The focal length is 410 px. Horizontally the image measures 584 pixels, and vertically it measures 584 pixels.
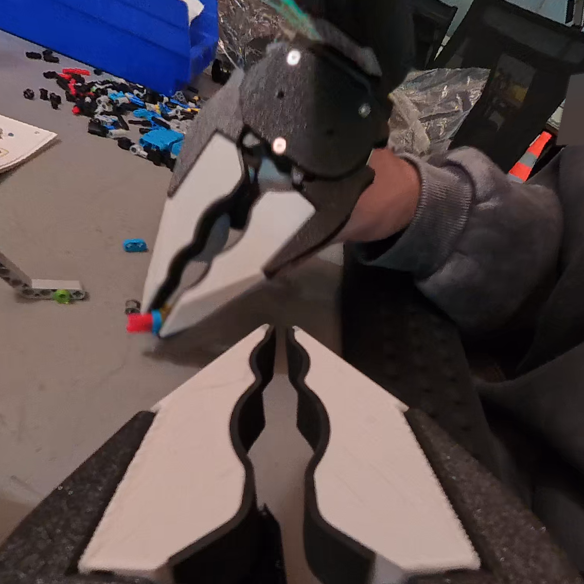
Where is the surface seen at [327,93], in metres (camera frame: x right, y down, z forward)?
(0.016, -0.092, 0.223)

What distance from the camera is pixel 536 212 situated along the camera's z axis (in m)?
0.32

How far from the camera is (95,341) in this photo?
0.22 meters

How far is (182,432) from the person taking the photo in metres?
0.08

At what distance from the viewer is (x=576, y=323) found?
0.963 feet

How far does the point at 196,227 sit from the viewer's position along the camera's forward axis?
0.22 meters

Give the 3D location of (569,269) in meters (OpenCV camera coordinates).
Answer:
(0.195, -0.011, 0.303)

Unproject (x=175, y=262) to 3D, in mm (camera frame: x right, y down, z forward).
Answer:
(-60, -12, 216)

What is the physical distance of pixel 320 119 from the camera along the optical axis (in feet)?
0.72

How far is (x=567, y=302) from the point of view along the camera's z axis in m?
0.30

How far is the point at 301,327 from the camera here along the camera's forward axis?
0.982 feet

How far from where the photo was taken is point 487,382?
0.33 meters
